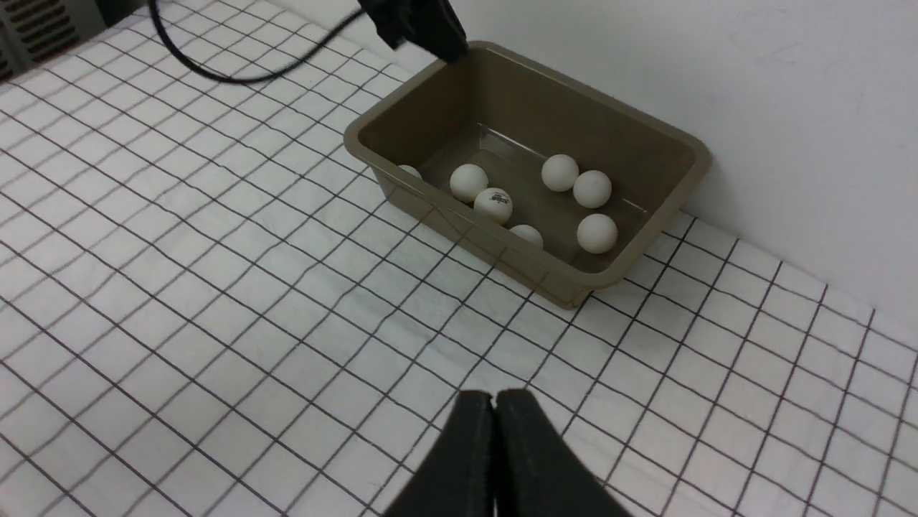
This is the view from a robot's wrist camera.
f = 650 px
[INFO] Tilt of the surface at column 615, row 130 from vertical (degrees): 3
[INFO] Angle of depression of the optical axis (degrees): 49
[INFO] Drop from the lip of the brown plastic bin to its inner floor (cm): 9.8
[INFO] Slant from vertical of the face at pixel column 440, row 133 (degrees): 12
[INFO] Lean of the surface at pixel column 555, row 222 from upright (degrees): 88
